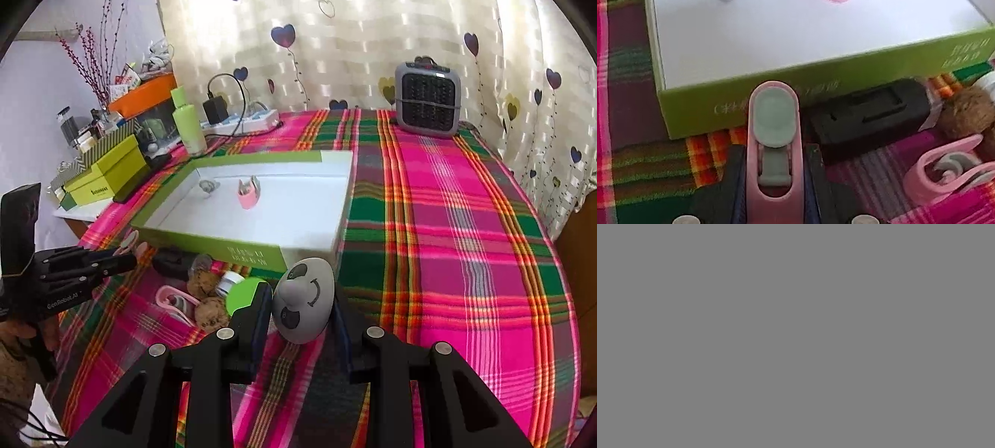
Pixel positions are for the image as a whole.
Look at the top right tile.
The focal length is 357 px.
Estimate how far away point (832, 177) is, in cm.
15.2
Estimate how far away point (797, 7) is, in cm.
22.8
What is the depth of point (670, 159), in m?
0.151
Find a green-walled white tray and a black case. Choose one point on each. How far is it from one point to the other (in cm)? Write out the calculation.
Green-walled white tray: pixel (976, 51), depth ≈ 19.1 cm
Black case: pixel (869, 118), depth ≈ 15.0 cm
Offset across the image ≈ 8.7 cm
Depth offset = 19.1 − 15.0 = 4.1 cm
Straight-line distance = √(offset across the image² + depth offset²) = √(8.7² + 4.1²) = 9.6 cm
